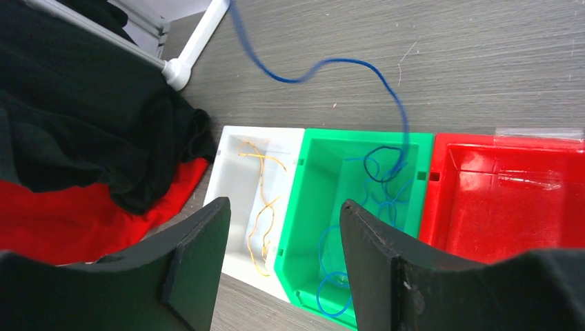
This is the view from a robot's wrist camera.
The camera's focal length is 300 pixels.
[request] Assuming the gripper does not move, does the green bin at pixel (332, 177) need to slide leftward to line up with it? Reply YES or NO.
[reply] YES
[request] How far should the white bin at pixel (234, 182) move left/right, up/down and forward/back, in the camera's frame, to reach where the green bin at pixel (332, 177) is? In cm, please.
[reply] 11.8 centimeters to the right / 0.7 centimeters up / 4.6 centimeters back
